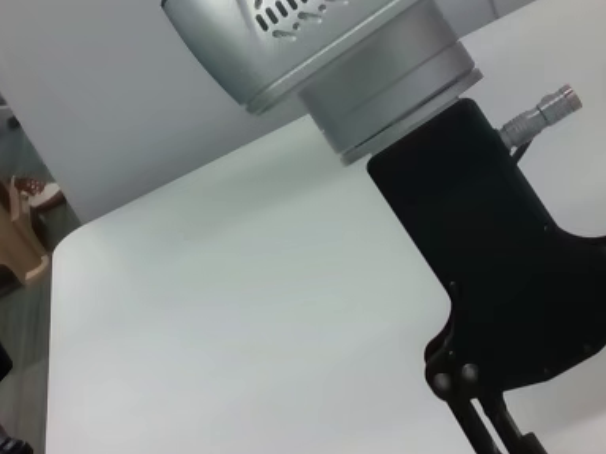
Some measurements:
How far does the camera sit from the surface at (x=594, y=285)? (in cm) Around 32.6 centimetres.
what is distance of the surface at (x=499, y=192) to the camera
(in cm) Depth: 31.9 centimetres.
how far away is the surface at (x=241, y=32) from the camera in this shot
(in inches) The camera is 11.0 inches from the surface at (x=241, y=32).
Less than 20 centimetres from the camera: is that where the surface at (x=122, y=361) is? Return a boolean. False
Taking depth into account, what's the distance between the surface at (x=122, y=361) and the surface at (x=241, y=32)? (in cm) 34.5 centimetres
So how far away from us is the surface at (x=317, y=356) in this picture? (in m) It's about 0.512 metres away.
